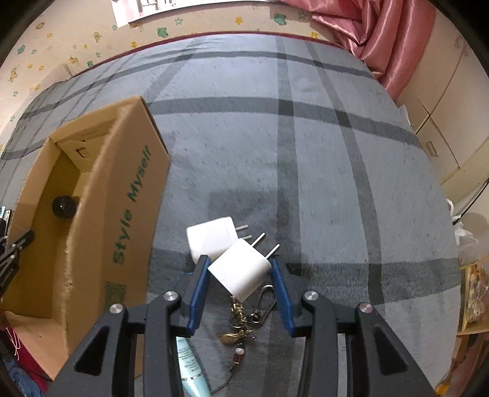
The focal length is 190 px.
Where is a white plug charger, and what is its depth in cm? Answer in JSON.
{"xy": [241, 269], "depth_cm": 10.3}
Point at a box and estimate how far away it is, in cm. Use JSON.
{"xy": [87, 262], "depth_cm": 9.9}
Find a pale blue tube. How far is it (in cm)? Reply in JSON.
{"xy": [185, 355], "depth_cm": 14.0}
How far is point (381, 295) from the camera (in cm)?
16.6
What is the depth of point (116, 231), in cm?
13.8
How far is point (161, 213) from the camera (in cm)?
22.1
